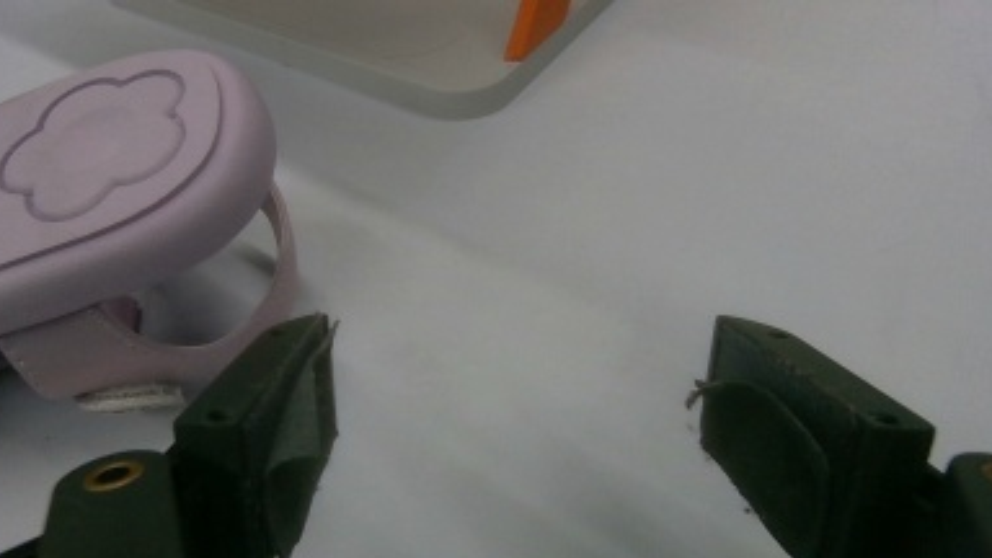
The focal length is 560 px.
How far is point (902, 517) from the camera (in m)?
0.067
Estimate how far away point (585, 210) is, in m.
0.183
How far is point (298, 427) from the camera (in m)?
0.080
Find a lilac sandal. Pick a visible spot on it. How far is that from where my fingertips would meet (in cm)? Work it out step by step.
Where the fingertips would meet: at (511, 342), depth ≈ 11.2 cm
Lilac sandal: at (99, 182), depth ≈ 10.3 cm
Forward = object depth - fingertip depth = 10.3 - 11.2 = -0.9 cm
Right of the fingertips ≈ -7.6 cm
Down from the fingertips ≈ -3.0 cm
Total distance = sqrt(forward^2 + right^2 + down^2) = sqrt((-0.9)^2 + (-7.6)^2 + (-3.0)^2) = 8.2 cm
